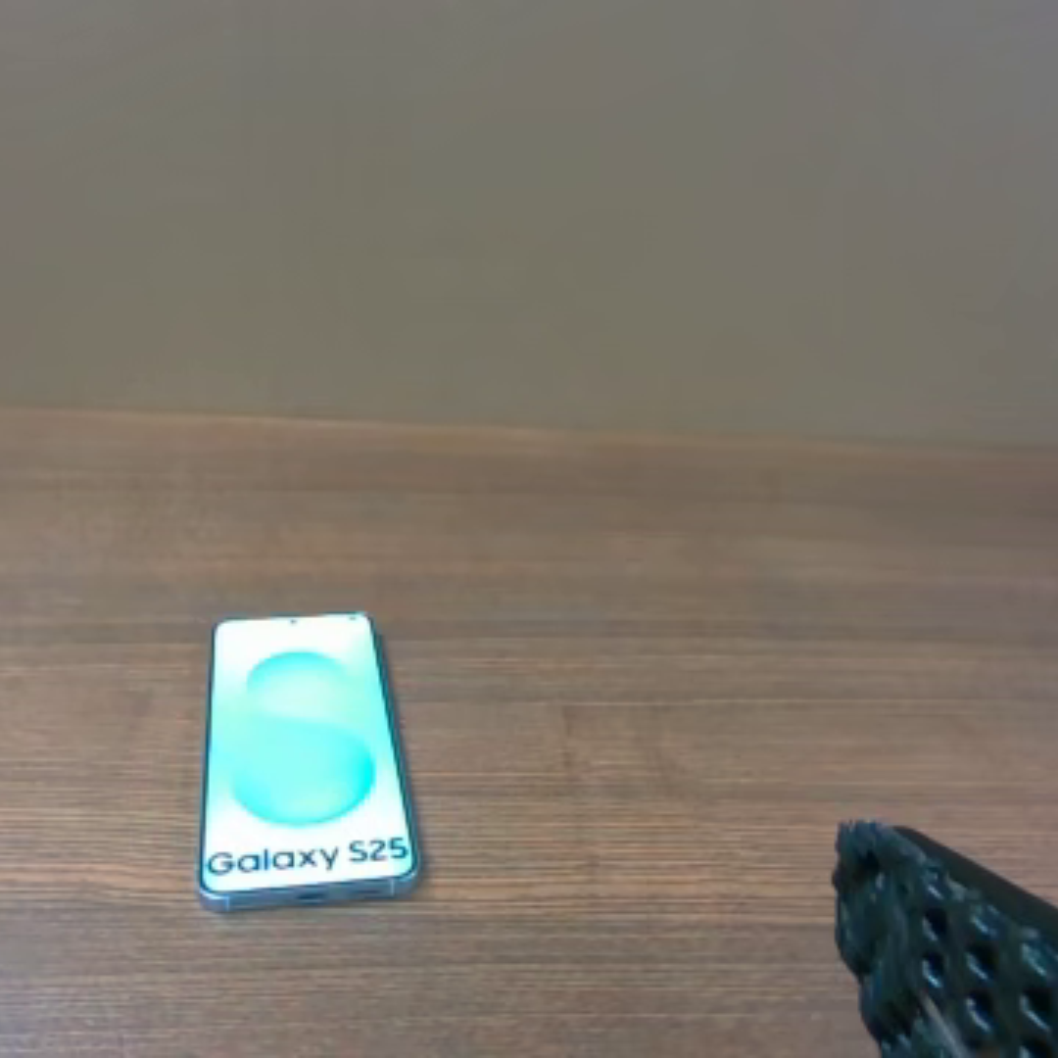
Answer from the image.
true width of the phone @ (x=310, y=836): 7 cm
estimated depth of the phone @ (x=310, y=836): 31 cm
